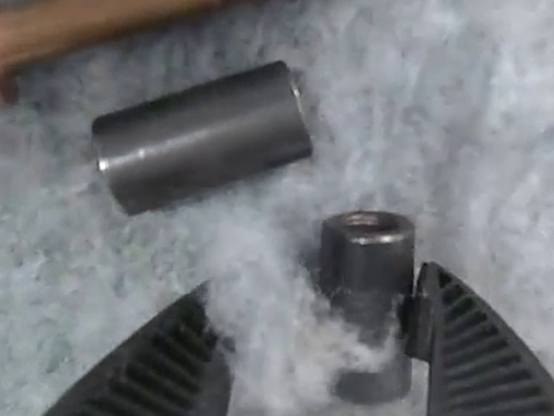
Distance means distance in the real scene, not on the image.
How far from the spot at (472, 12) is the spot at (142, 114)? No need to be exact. 68 mm
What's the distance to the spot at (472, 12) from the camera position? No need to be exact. 125 mm
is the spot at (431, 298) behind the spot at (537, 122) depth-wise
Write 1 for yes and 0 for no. 0
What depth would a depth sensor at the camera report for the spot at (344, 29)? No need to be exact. 122 mm
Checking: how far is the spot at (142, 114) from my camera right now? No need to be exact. 111 mm
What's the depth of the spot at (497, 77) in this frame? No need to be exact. 129 mm
